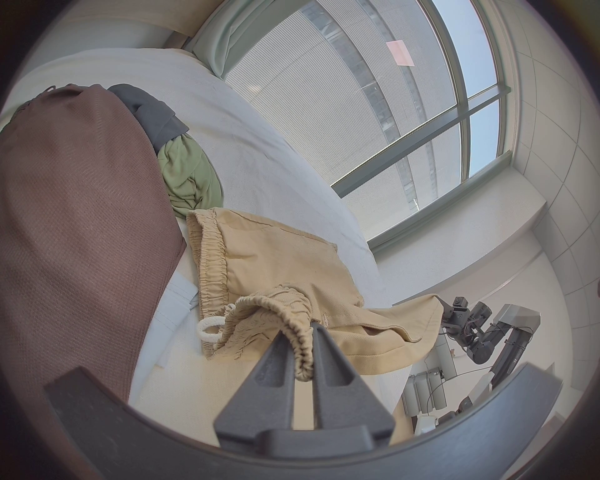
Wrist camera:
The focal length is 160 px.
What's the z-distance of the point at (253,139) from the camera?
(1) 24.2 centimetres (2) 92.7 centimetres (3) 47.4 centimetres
(3)
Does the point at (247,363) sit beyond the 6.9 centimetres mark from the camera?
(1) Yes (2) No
(1)
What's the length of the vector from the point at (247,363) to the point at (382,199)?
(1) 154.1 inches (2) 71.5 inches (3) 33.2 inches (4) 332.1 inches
(2)
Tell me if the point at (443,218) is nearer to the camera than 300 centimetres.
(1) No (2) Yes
(2)
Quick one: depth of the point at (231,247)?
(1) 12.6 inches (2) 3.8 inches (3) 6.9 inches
(3)
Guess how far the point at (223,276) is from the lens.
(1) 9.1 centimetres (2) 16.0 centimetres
(2)
